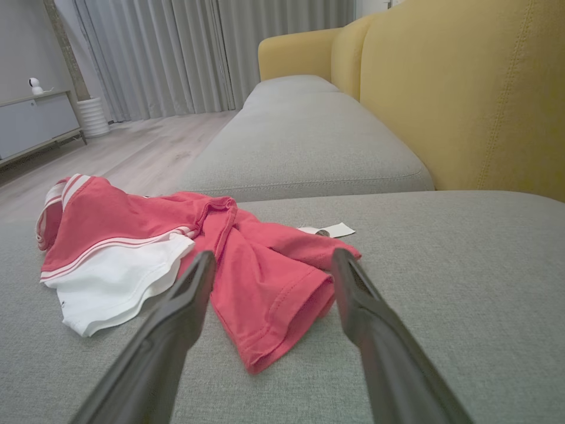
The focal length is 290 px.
<question>The surface at (549, 261) or the surface at (56, 103): which one is farther away from the camera?</question>
<answer>the surface at (56, 103)</answer>
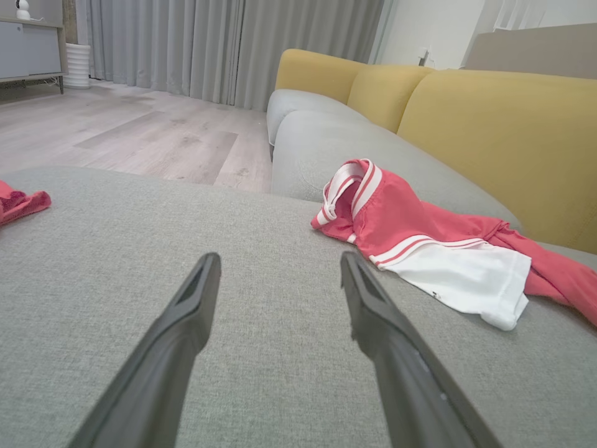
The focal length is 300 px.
<question>The surface at (265, 132) or the surface at (547, 396): which one is farther away from the camera?</question>
<answer>the surface at (265, 132)</answer>
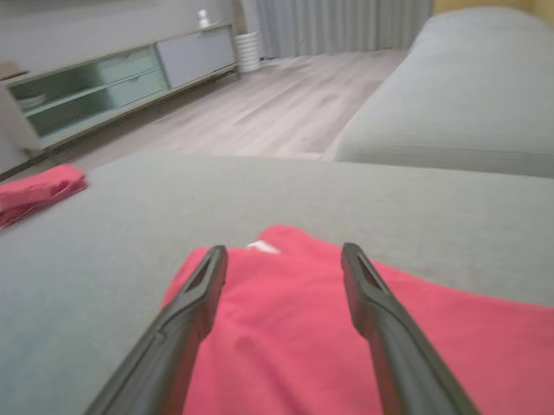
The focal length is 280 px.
<question>The surface at (553, 169) or the surface at (163, 95): which one is farther away from the camera?</question>
<answer>the surface at (163, 95)</answer>
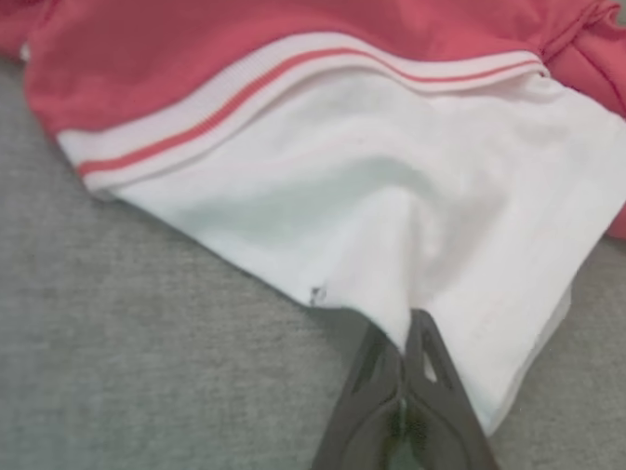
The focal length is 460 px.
<question>The surface at (169, 314) or the surface at (340, 103): which one is farther away from the camera?</question>
<answer>the surface at (340, 103)</answer>
